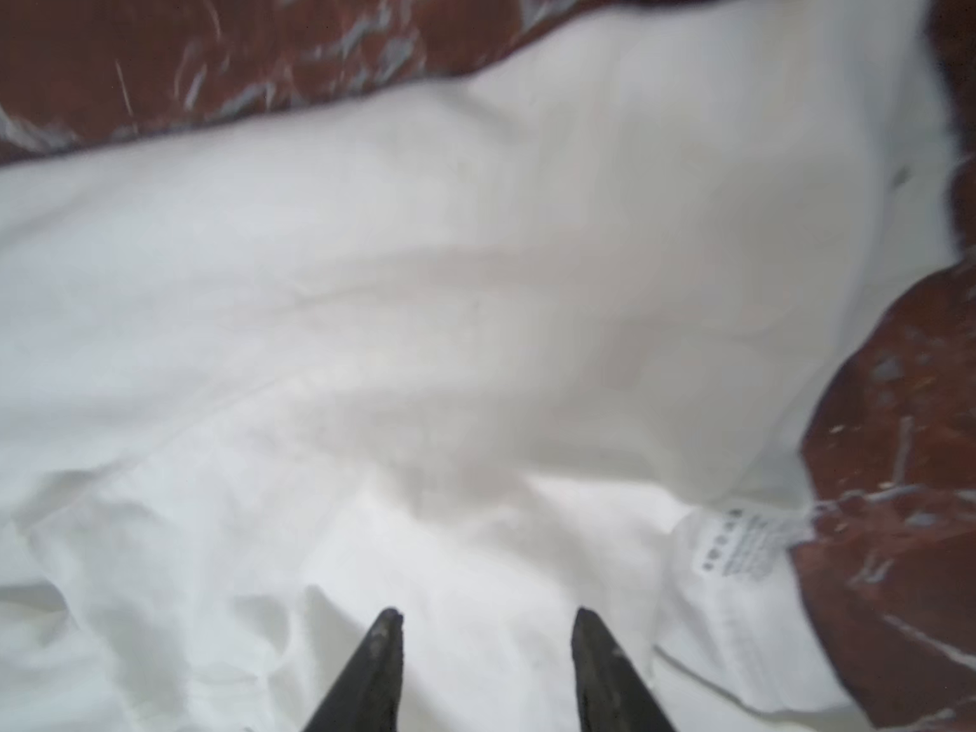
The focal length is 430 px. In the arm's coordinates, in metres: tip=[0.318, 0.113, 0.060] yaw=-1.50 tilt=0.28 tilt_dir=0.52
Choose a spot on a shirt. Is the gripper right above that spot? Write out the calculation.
Shirt: at (350, 296)
Going straight down, the gripper lands at: (495, 518)
Offset right in the picture ≈ -0.043 m
Offset up in the picture ≈ 0.065 m
Picture right, in the arm's axes = (cos(yaw), sin(yaw)) = (cos(-1.50), sin(-1.50)) = (0.071, -0.997)
Picture up, in the arm's axes = (-sin(yaw), cos(yaw)) = (0.997, 0.071)
Move = offset right × picture right + offset up × picture up = -0.043 × (0.071, -0.997) + 0.065 × (0.997, 0.071) = (0.062, 0.047) m
Goal = tip + move = (0.318, 0.113) + (0.062, 0.047) = (0.380, 0.160) m
Distance to move = √(0.062² + 0.047²) = 0.078 m
Lined up (within 0.02 m)? 0.078 ≥ 0.02, so no
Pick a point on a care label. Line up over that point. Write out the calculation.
Care label: at (741, 542)
Going straight down, the gripper lands at: (495, 518)
Offset right in the picture ≈ 0.079 m
Offset up in the picture ≈ -0.008 m
Picture right, in the arm's axes = (cos(yaw), sin(yaw)) = (cos(-1.50), sin(-1.50)) = (0.071, -0.997)
Picture up, in the arm's axes = (-sin(yaw), cos(yaw)) = (0.997, 0.071)
Move = offset right × picture right + offset up × picture up = 0.079 × (0.071, -0.997) + (-0.008) × (0.997, 0.071) = (-0.002, -0.079) m
Goal = tip + move = (0.318, 0.113) + (-0.002, -0.079) = (0.316, 0.034) m
Distance to move = √((-0.002)² + (-0.079)²) = 0.079 m
Lined up already (within 0.02 m)? 0.079 ≥ 0.02, so no
